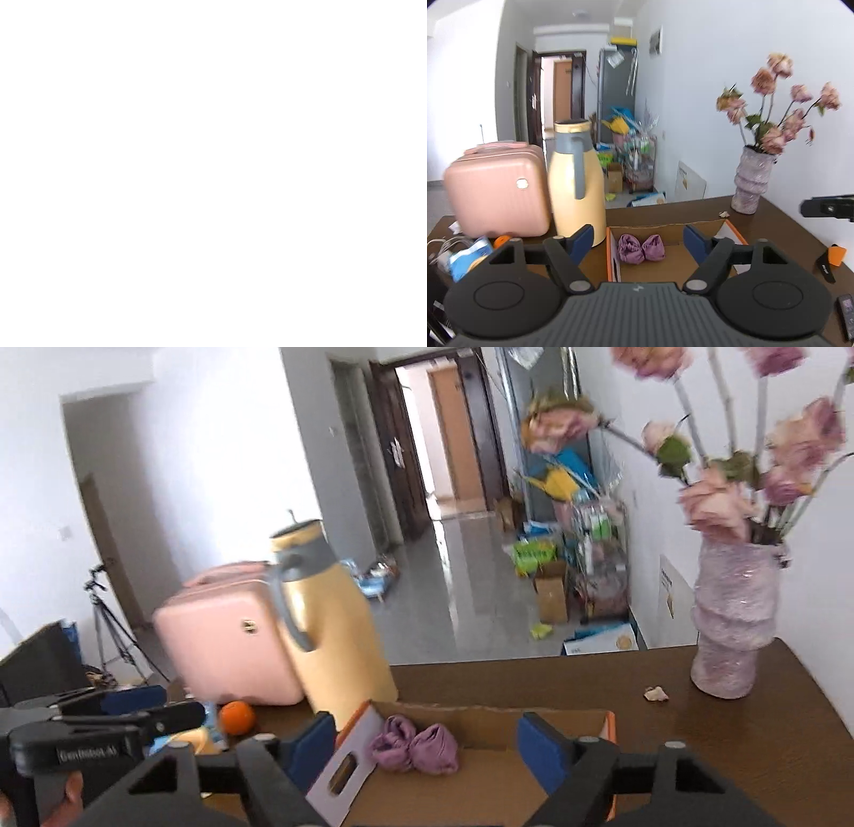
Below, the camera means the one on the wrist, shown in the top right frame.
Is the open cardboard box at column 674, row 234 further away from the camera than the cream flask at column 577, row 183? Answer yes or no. yes
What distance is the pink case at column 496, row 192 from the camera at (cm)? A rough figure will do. approx. 40 cm
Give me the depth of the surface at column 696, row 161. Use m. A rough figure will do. approx. 1.42 m
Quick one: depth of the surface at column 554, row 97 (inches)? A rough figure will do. approx. 165 in
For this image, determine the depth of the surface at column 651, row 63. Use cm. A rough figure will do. approx. 211 cm
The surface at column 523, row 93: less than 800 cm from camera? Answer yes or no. yes
